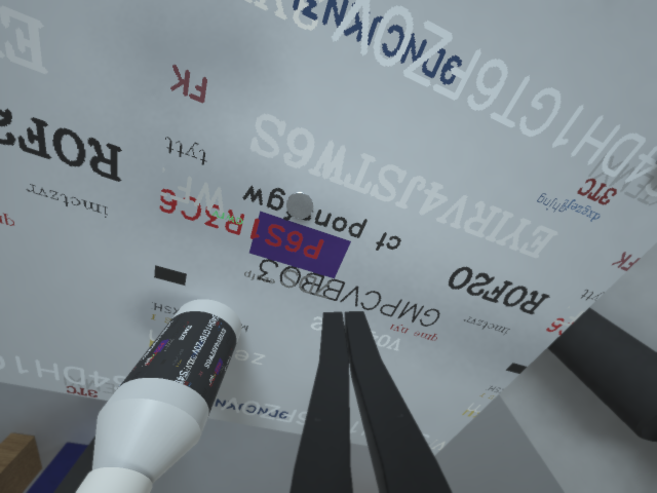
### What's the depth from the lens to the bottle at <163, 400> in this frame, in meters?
0.133 m

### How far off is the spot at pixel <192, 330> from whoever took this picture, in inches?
6.9 in

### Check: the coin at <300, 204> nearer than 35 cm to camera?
yes

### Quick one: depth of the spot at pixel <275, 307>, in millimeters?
212 mm

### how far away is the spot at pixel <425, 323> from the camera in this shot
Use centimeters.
22.5 cm

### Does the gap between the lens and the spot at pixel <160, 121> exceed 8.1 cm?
yes

